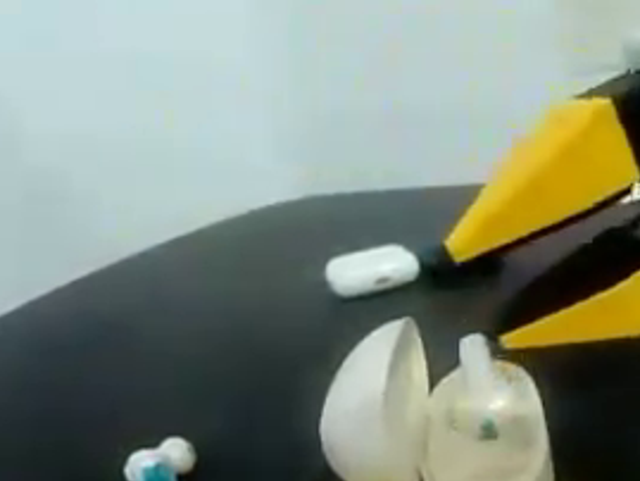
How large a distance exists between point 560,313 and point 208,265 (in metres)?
0.428

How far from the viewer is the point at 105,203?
63.2cm

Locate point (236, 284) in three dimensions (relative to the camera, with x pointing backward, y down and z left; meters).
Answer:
(-0.404, 0.034, 0.068)

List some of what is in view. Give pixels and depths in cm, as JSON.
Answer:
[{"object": "open white charging case", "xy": [484, 453], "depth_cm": 8.7}, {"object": "closed case", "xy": [372, 270], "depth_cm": 30.8}, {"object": "earphone", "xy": [479, 367], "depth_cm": 10.4}]

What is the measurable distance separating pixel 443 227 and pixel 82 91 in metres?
0.490

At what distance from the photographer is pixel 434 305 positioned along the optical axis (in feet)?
0.886

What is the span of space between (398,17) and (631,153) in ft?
2.242

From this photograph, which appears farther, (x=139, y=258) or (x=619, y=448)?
(x=139, y=258)

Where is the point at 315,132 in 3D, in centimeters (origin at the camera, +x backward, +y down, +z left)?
(-84.1, -18.0, 1.3)

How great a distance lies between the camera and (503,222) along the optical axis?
0.331 feet

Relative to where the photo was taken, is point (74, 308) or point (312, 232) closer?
point (74, 308)

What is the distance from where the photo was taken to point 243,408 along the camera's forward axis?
20.7cm

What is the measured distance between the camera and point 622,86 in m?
0.091

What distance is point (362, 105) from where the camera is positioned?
2.544 feet

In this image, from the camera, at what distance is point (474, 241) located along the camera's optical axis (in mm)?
104

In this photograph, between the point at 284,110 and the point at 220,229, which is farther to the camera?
the point at 284,110

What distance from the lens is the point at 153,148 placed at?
2.246ft

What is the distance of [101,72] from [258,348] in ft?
1.681
